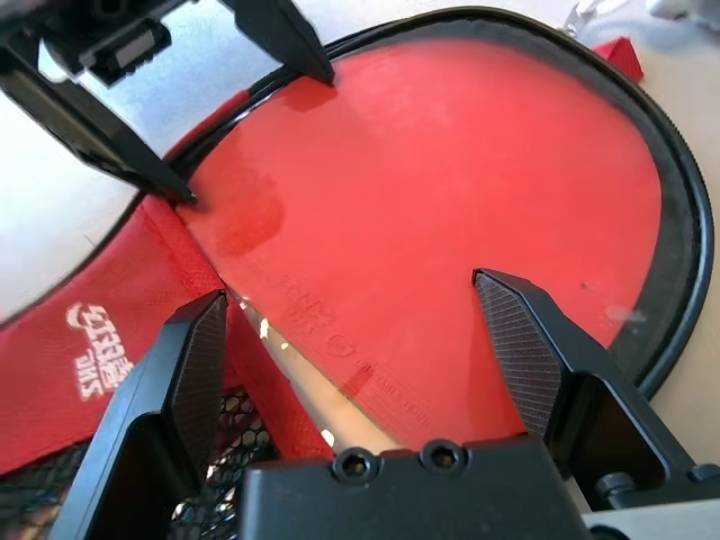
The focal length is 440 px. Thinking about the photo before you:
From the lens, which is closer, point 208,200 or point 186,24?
point 208,200

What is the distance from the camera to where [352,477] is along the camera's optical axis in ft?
0.210

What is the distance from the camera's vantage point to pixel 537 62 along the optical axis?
167 millimetres

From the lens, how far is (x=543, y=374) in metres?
0.093

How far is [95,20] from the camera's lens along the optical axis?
0.502ft

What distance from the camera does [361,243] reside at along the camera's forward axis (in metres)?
0.145

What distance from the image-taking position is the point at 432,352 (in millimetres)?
127

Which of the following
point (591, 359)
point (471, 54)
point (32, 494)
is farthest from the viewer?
point (471, 54)

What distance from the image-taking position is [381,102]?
169 millimetres

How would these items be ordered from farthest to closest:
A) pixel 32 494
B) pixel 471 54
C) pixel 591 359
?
pixel 471 54 → pixel 32 494 → pixel 591 359

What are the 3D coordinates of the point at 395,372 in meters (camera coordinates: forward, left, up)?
(0.125, -0.012, -0.029)

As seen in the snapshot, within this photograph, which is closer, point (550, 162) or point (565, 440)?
point (565, 440)

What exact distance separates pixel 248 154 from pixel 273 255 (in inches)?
1.79

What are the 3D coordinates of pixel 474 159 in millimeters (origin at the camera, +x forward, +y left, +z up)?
(153, -42, 38)

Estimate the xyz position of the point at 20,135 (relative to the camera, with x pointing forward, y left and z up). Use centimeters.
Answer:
(19.5, 14.7, 6.0)

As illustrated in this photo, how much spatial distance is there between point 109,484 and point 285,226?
0.099 m

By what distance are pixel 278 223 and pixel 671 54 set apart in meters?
0.161

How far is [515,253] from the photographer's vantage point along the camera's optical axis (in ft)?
0.449

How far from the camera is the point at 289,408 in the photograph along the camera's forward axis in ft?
0.398

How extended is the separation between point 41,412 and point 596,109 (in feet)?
0.666

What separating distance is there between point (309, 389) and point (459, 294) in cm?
5.2

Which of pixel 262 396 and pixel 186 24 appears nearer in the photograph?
pixel 262 396

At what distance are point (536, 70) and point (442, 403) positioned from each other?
128 millimetres
